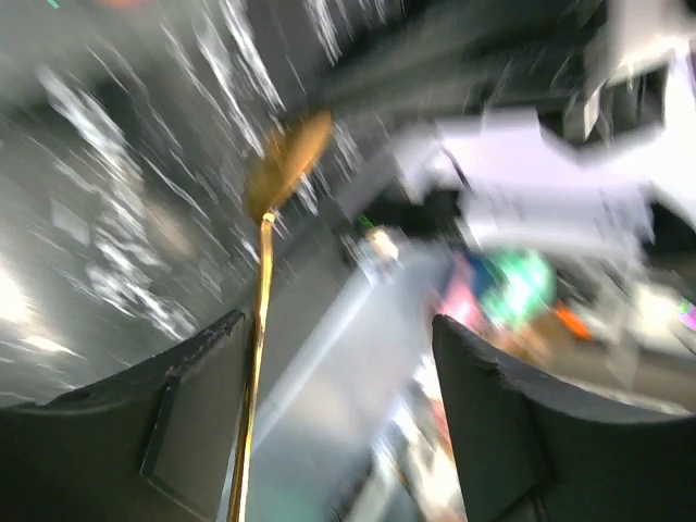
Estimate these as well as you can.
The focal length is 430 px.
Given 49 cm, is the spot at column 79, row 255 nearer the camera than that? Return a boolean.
true
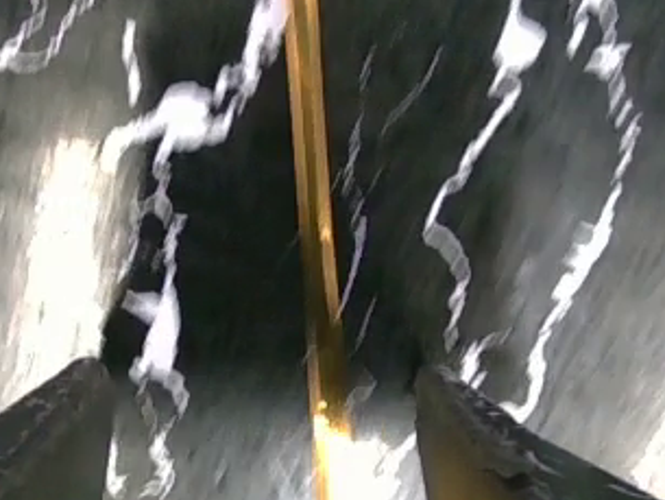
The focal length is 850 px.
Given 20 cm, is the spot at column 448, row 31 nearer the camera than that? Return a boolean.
true
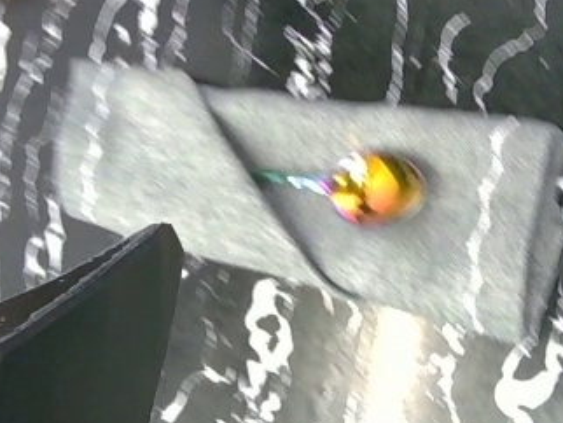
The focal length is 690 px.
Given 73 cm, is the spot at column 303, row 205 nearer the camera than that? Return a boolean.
true
